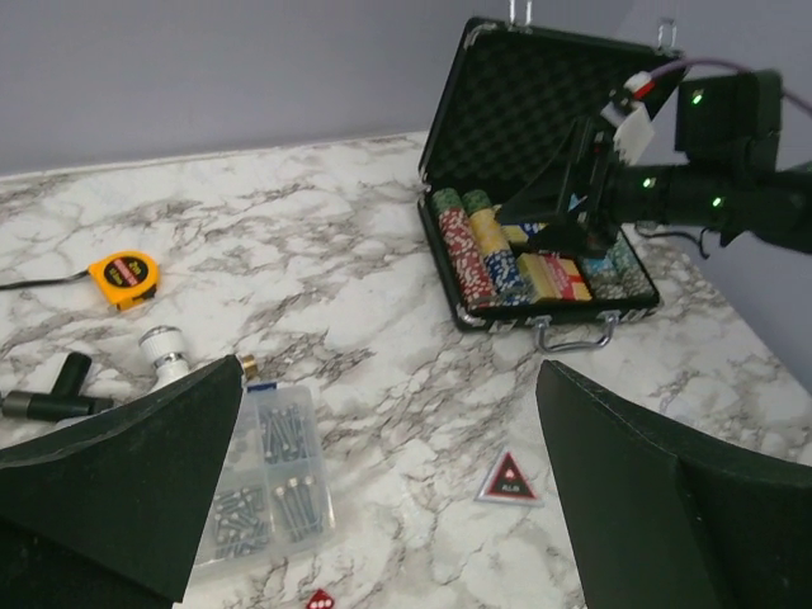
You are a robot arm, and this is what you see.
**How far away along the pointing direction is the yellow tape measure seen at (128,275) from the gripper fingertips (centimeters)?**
26.1 centimeters

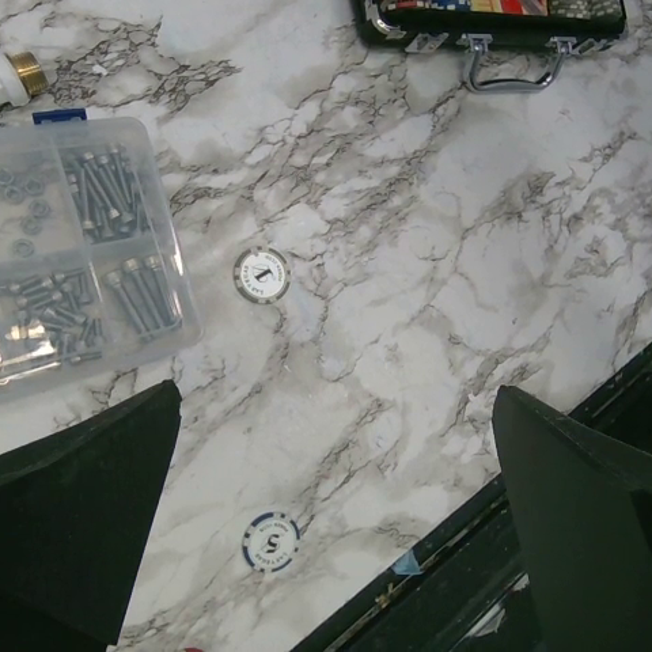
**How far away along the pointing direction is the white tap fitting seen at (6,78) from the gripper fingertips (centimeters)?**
20.8 centimeters

